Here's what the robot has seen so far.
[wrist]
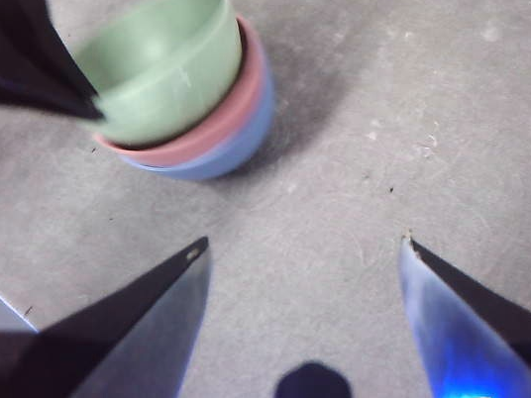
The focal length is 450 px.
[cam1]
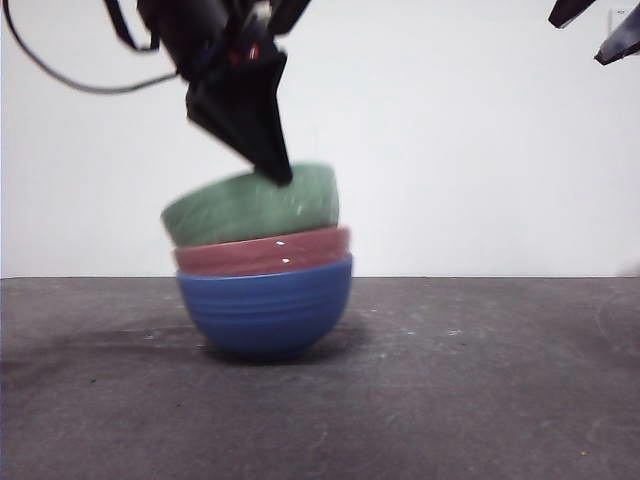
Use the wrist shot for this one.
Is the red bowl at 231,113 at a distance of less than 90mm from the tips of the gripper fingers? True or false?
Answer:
false
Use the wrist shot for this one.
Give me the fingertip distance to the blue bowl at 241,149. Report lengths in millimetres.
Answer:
196
